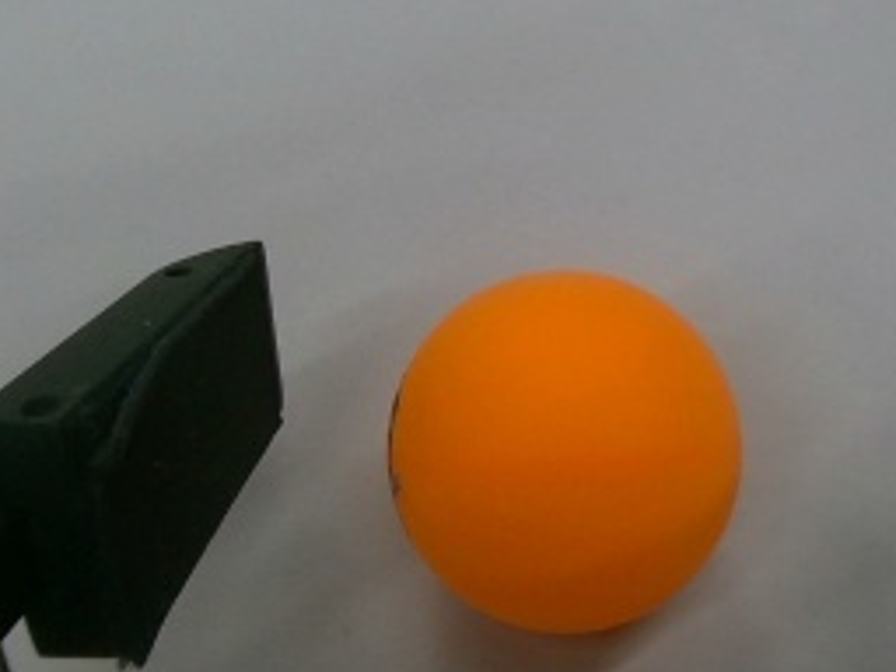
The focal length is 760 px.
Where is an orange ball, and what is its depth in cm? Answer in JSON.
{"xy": [565, 453], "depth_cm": 7.6}
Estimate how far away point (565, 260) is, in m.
0.126
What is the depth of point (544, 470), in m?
0.076
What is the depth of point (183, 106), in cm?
13.6
